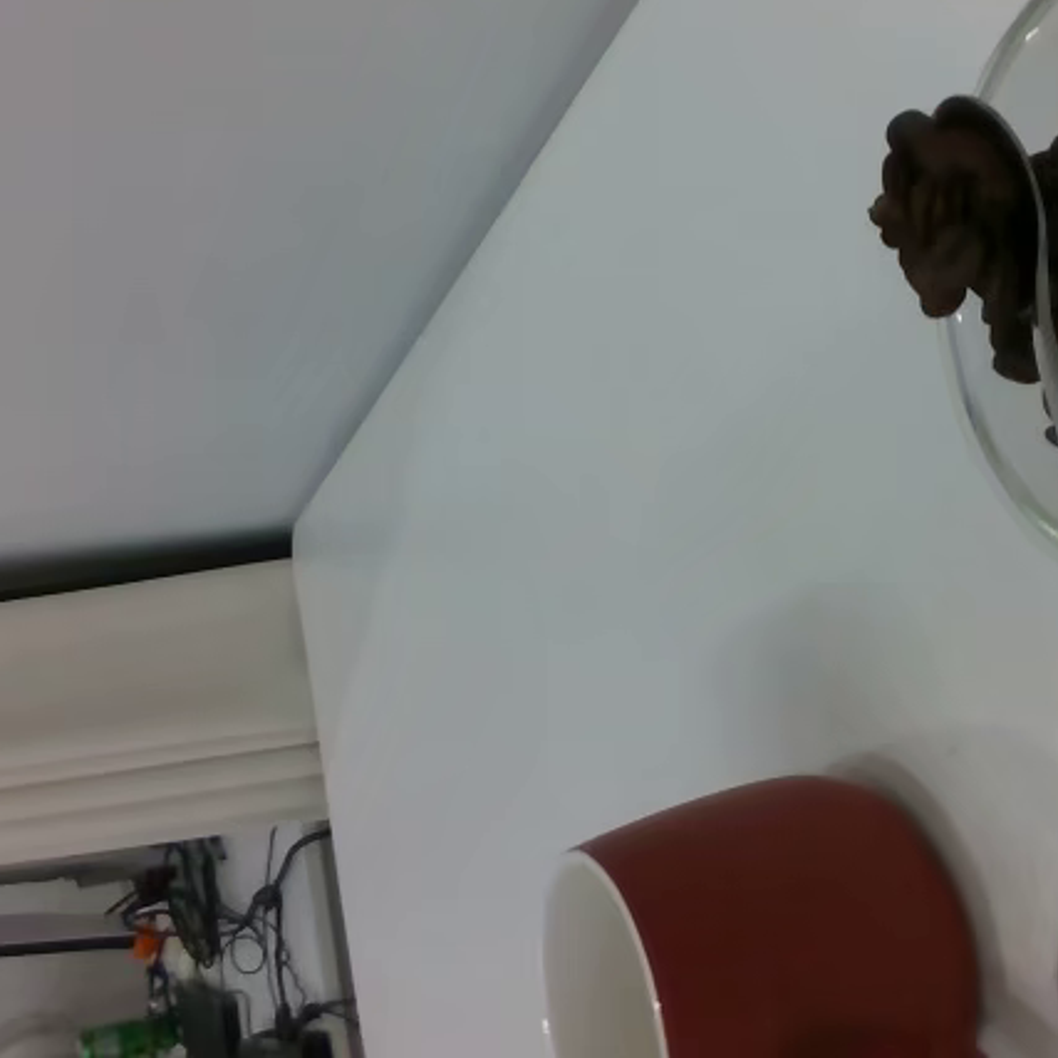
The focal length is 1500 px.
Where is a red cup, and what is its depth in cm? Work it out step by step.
Location: (771, 920)
Edges: (548, 918), (965, 918)
Size in pixels = 965 - 548 = 417 px
Real size ≈ 10.4 cm
Depth = focal length * real size / size in pixels = 1500 * 10.4 / 417 = 37.4 cm
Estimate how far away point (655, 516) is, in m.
0.509
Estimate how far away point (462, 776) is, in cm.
72.2
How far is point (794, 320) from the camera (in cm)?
42.2
